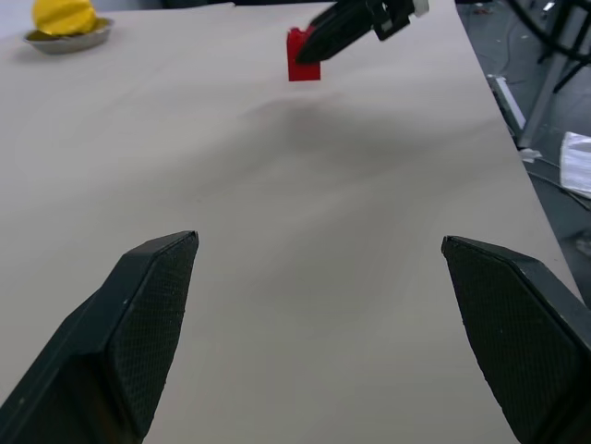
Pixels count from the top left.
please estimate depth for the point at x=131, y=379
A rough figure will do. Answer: 6 cm.
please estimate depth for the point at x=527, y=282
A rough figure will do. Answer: 7 cm.
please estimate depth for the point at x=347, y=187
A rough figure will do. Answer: 27 cm.
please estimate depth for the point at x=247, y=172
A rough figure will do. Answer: 30 cm.
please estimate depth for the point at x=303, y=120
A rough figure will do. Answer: 35 cm.
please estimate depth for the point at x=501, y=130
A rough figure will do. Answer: 31 cm.
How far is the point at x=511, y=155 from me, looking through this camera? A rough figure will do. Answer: 28 cm.
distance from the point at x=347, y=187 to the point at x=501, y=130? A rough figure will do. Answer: 16 cm.
